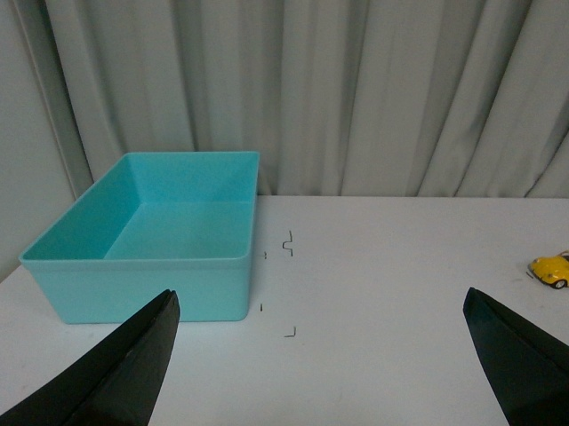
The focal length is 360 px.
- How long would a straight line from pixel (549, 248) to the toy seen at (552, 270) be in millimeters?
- about 121 mm
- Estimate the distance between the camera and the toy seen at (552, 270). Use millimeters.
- about 478 mm
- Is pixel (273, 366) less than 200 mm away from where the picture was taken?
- no
